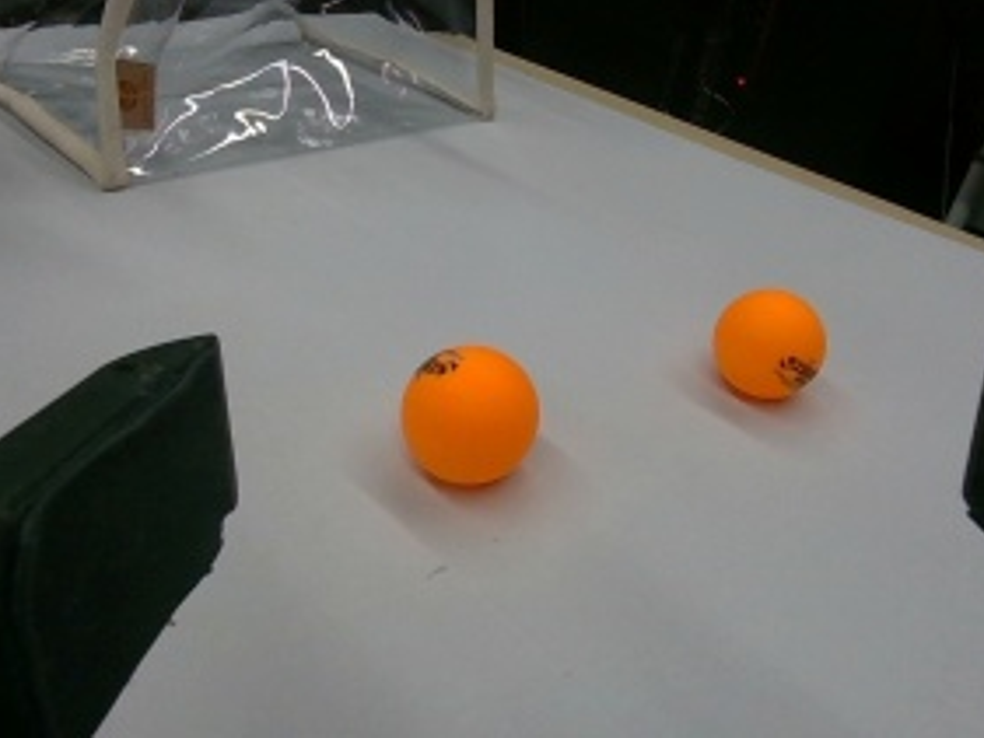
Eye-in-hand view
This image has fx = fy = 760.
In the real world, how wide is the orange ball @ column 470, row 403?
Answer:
Looks like 0.037 metres.
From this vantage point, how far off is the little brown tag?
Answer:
Close to 0.347 metres.
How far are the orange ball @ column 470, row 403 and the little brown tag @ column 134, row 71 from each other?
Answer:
They're about 0.258 metres apart.
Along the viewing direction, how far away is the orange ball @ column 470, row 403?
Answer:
Estimated at 0.206 metres.
